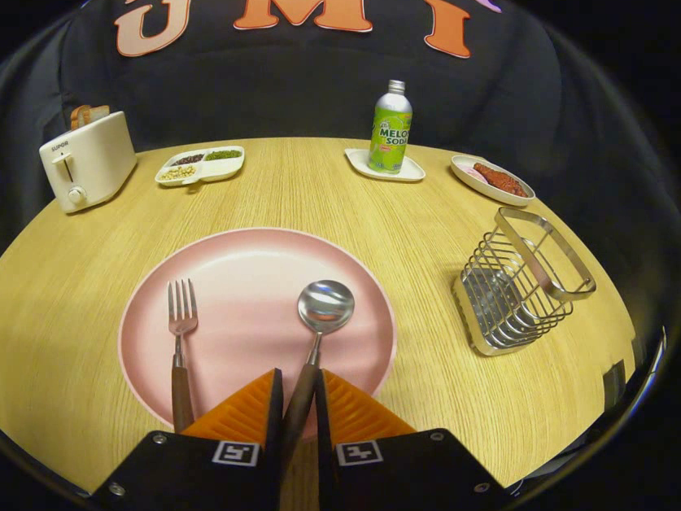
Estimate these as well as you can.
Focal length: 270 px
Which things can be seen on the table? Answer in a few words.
Toaster, bottle, plate, fork, spoon, wire basket, small dishes

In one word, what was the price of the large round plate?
Unknown

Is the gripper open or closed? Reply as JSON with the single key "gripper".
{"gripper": "closed"}

How much distance separates the camera from the fork @ <181, 328>?
169 millimetres

